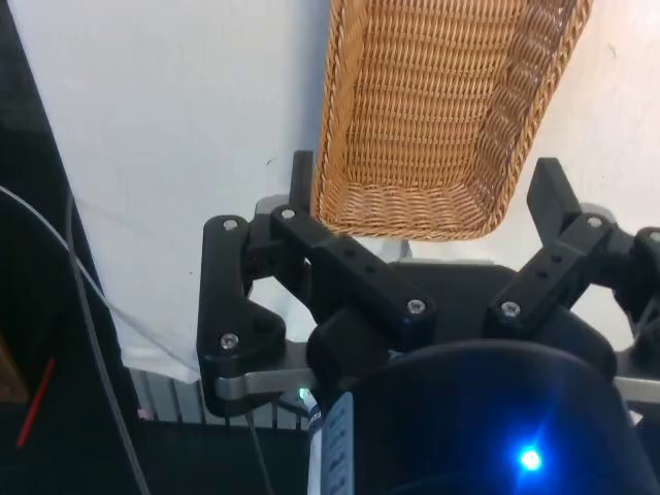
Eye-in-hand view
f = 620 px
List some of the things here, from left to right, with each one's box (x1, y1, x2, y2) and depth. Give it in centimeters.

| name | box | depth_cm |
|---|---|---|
| red stick | [16, 358, 55, 449] | 147.8 |
| brown wicker basket | [311, 0, 591, 239] | 59.2 |

